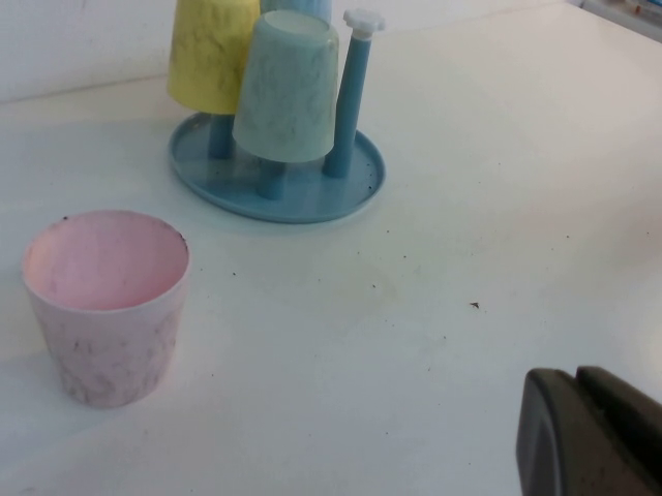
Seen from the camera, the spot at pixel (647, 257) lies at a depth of 505 millimetres.
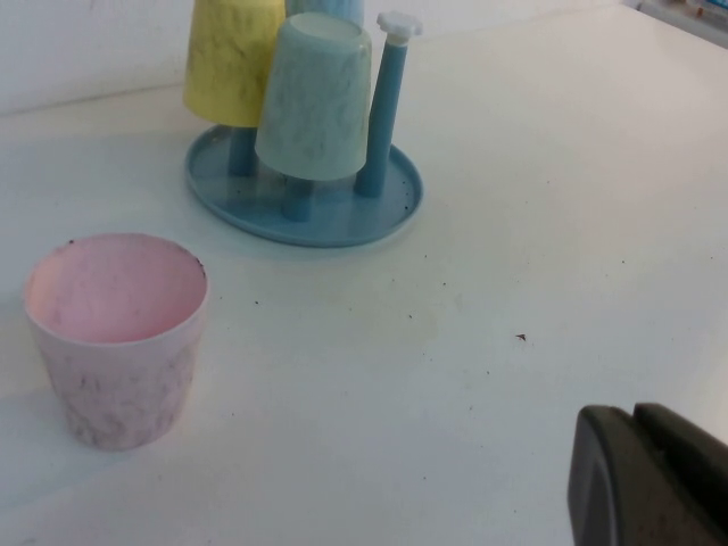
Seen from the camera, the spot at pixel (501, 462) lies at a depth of 356 millimetres.
